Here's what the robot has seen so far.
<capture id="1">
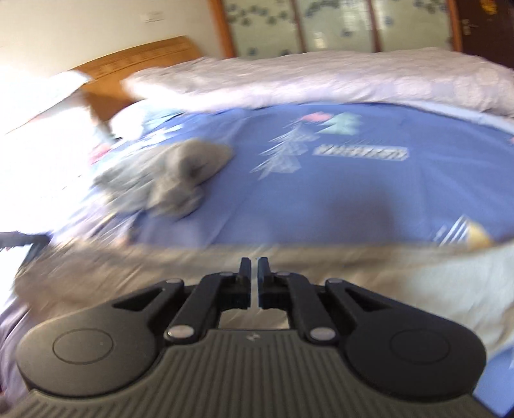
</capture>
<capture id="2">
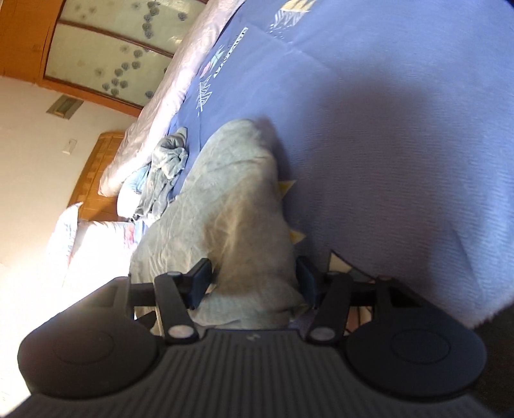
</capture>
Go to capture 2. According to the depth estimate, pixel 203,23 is 29.9 inches from the camera.
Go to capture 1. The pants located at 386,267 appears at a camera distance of 7.7 inches.
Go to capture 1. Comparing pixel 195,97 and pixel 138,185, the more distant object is pixel 195,97.
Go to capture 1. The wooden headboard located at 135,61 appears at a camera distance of 44.1 inches.
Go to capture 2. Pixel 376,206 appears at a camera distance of 5.1 inches.
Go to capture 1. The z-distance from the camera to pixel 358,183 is 11.9 inches.
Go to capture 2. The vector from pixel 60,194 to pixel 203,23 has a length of 57.3 inches.
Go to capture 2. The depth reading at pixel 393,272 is 4.4 inches.
